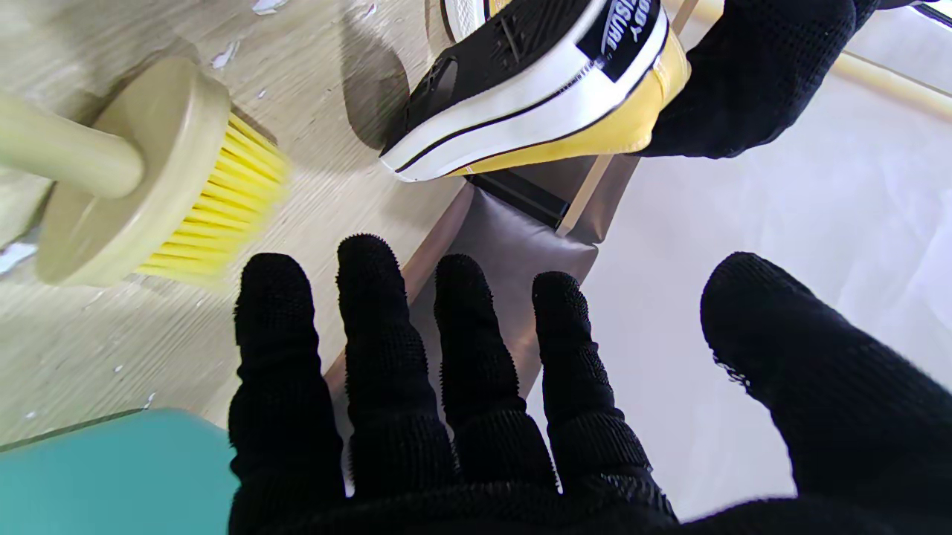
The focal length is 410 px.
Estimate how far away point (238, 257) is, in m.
0.236
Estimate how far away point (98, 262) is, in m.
0.130
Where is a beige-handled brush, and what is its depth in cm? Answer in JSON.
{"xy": [169, 177], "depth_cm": 13.4}
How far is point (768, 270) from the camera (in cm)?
7.4
